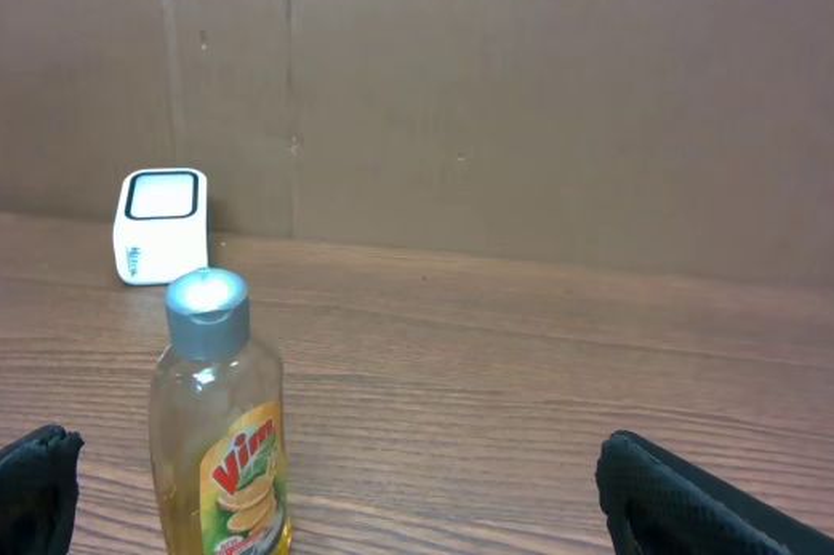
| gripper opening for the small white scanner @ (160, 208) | 8.8 cm. |
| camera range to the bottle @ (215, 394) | 19.7 cm. |
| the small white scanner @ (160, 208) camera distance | 53.4 cm. |
